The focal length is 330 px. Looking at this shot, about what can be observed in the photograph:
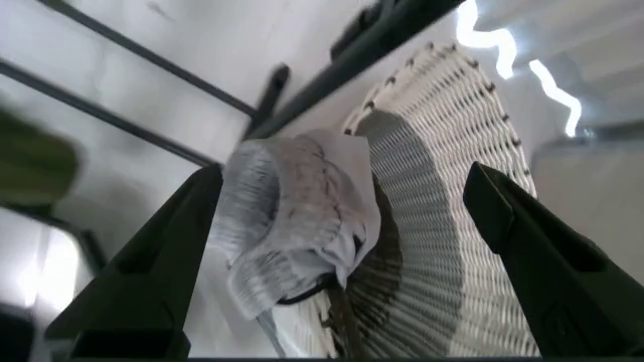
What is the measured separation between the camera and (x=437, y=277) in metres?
0.570

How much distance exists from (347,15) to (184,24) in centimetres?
39.1

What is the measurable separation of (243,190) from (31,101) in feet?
1.874

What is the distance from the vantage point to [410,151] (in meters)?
0.542

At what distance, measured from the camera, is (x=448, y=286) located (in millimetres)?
548

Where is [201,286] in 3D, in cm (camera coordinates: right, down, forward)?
(-23.3, 21.5, 65.1)

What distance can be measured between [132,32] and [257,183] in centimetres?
58.5

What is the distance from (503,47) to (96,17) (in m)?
1.080

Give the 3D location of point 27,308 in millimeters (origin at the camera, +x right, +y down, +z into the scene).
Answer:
(-481, 216, 533)

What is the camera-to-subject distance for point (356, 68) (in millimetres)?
279

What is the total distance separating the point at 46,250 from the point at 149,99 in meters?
0.319

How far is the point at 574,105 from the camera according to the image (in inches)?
45.07

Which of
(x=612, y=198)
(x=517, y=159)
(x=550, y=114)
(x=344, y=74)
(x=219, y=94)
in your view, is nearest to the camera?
(x=344, y=74)

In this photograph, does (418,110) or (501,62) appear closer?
(418,110)

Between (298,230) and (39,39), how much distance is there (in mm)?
669

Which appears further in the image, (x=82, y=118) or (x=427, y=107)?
(x=82, y=118)

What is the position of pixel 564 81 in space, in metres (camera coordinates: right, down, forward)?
(0.822, -0.323, 1.070)

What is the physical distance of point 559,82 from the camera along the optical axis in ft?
3.554

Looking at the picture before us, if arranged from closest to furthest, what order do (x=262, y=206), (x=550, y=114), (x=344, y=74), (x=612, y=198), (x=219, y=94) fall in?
(x=262, y=206)
(x=344, y=74)
(x=219, y=94)
(x=612, y=198)
(x=550, y=114)

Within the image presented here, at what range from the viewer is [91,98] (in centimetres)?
58.7

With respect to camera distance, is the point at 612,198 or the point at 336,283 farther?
the point at 612,198

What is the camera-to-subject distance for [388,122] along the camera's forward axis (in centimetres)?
51.9

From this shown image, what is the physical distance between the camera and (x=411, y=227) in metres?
0.616
